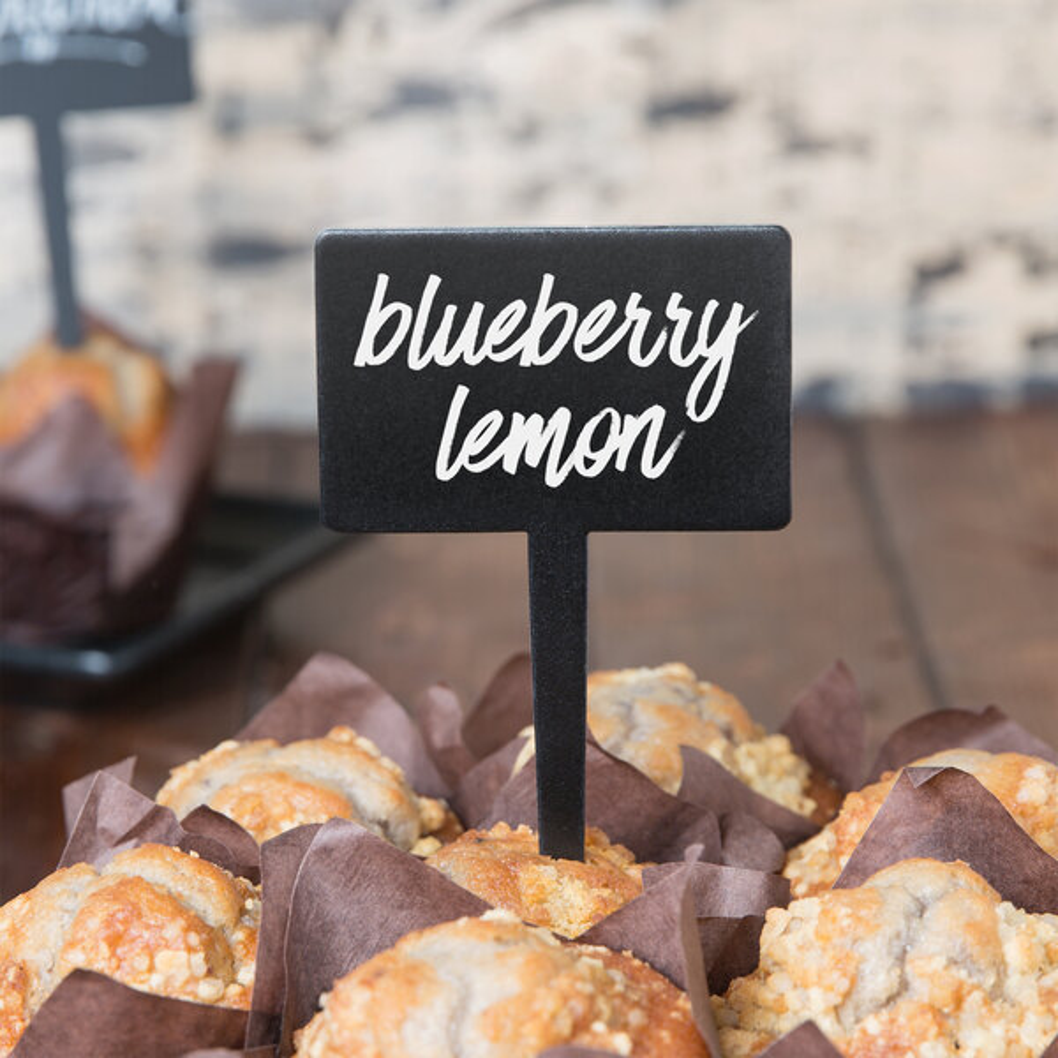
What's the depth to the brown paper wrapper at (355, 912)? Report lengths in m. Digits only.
0.545
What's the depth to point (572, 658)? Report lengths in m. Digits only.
0.584
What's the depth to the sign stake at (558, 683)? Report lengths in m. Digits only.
0.584
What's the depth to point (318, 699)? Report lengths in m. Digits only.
0.707
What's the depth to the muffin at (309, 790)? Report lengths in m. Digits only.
0.617
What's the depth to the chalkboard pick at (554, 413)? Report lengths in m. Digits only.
0.572
